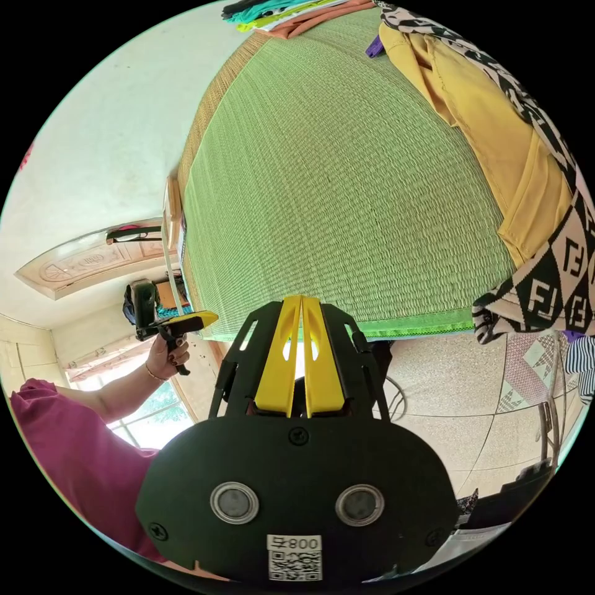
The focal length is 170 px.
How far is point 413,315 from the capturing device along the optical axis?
144mm

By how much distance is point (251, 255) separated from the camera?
335mm

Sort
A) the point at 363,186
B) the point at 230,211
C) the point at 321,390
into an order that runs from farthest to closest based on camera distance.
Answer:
the point at 230,211
the point at 363,186
the point at 321,390

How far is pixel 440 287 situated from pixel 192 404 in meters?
3.63

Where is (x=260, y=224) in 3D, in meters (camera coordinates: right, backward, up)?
(-0.065, -0.290, 0.137)

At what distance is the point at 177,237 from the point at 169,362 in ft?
2.85

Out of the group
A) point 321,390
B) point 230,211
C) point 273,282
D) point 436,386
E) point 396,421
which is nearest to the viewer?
point 321,390

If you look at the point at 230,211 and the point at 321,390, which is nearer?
the point at 321,390

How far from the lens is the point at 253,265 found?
339mm

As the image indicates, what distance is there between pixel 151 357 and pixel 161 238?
4.555 feet

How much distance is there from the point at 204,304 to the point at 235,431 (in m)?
0.79

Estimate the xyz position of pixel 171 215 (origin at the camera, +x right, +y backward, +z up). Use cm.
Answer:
(-61.9, -66.7, 42.6)

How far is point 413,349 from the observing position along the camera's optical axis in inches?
23.68

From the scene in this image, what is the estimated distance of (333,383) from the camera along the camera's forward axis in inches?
2.60

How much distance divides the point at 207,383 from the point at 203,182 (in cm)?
326.0

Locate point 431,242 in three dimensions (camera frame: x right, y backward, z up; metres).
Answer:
(0.116, -0.118, 0.051)

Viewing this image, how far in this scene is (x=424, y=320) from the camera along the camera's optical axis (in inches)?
5.35

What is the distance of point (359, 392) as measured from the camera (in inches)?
2.41

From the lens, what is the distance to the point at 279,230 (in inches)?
10.10

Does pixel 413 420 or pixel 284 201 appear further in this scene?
pixel 413 420

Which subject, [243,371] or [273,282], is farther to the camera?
[273,282]

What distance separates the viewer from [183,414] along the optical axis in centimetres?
245.1

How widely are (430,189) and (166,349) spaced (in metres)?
0.43
